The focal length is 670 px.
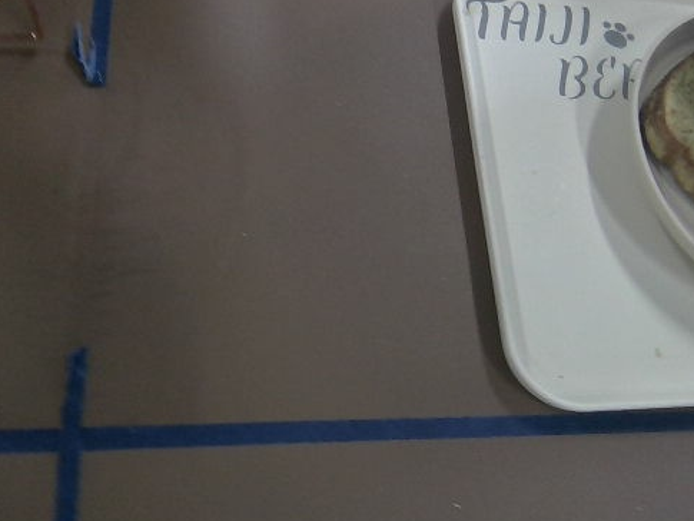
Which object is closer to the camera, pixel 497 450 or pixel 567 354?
pixel 497 450

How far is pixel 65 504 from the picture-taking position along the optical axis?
27.4 centimetres

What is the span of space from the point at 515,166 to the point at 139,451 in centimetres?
24.0

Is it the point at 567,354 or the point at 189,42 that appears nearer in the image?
the point at 567,354

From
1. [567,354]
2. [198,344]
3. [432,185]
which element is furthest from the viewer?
[432,185]

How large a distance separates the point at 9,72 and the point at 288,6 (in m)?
0.153

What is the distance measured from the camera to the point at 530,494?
1.011ft

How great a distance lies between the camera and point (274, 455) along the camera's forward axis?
29.5 centimetres

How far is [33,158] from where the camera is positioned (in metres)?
0.324

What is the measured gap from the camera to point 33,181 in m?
0.320

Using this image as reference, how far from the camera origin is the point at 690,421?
13.15 inches

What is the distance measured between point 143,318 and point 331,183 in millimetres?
116

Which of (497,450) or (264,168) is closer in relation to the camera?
(497,450)

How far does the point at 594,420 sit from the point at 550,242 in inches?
3.65

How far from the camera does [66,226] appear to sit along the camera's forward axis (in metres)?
0.315

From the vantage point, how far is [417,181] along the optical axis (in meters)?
0.355

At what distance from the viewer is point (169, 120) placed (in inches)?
13.49

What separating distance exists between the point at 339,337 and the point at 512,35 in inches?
8.44

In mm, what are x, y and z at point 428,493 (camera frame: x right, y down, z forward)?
(37, 105, 301)

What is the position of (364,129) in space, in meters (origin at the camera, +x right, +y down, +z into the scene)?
(0.009, -0.071, 0.361)

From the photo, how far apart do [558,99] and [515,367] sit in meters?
0.165

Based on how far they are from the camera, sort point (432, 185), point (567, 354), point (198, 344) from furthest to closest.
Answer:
point (432, 185), point (567, 354), point (198, 344)

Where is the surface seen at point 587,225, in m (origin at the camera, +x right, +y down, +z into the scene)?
(0.130, -0.019, 0.362)
